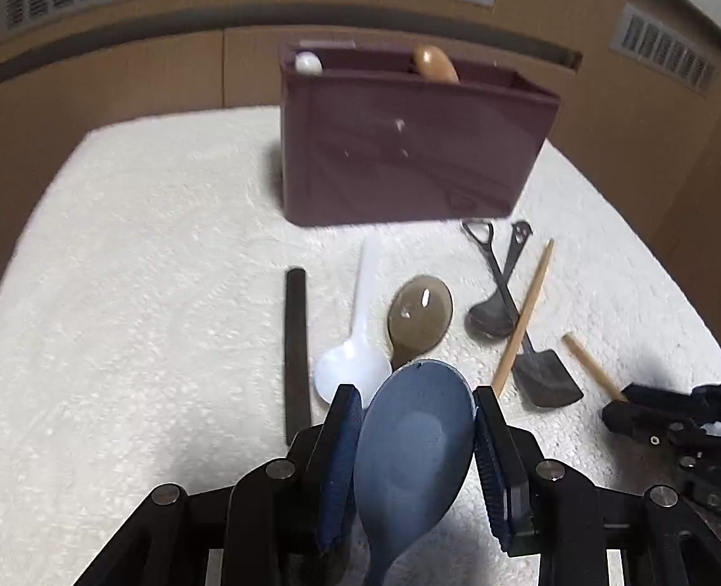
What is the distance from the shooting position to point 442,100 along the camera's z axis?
0.203 metres

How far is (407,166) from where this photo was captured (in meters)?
0.235

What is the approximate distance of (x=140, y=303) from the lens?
0.200 metres

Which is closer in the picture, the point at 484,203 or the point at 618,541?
the point at 618,541

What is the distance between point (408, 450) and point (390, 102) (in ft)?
0.586

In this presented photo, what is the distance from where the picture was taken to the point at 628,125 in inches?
18.63

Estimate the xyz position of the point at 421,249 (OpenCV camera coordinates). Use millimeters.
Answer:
(41, -29, 256)

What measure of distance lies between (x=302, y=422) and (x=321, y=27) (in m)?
0.383

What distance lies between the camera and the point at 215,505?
0.235 feet

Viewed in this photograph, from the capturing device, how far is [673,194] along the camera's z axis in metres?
0.605

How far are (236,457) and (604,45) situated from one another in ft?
1.949

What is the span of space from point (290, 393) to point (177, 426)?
5.7 cm

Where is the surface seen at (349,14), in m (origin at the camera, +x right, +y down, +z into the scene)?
(-0.022, -0.296, 0.340)

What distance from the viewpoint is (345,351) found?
0.627 ft

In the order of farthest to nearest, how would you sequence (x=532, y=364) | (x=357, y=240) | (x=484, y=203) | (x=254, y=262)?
(x=484, y=203)
(x=357, y=240)
(x=254, y=262)
(x=532, y=364)

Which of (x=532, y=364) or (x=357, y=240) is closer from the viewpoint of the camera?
(x=532, y=364)

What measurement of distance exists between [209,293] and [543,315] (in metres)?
0.202

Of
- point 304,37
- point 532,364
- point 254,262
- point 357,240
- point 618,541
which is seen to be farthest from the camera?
point 304,37

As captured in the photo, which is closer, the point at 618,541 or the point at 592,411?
the point at 618,541

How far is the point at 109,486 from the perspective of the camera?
5.18 inches

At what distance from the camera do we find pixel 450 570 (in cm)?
12.6

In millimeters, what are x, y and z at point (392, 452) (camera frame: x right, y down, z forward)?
(8, 43, 100)

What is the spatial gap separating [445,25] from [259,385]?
0.416 meters
